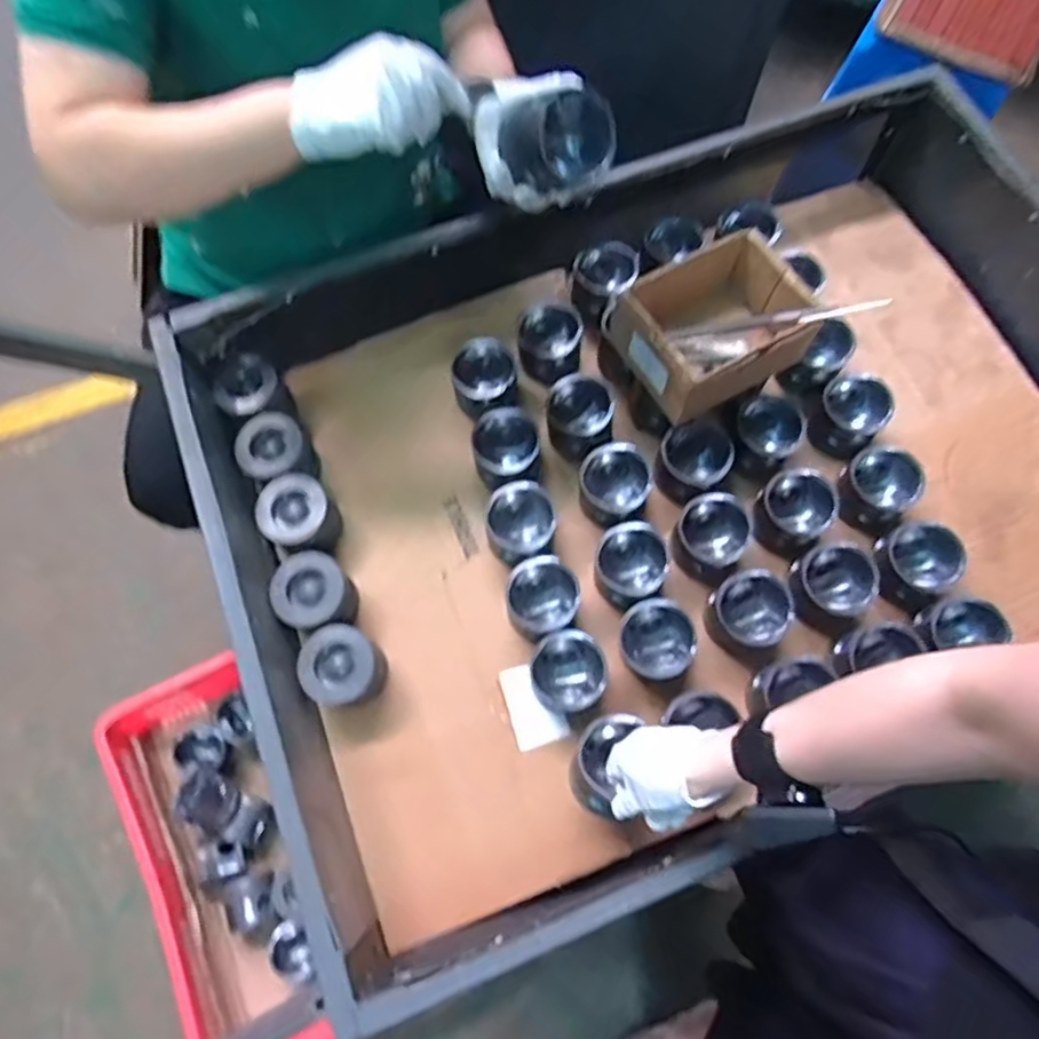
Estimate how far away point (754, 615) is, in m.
0.780
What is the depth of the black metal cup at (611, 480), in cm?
87.9
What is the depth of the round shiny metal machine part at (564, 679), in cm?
81.5
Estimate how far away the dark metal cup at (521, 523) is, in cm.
87.5
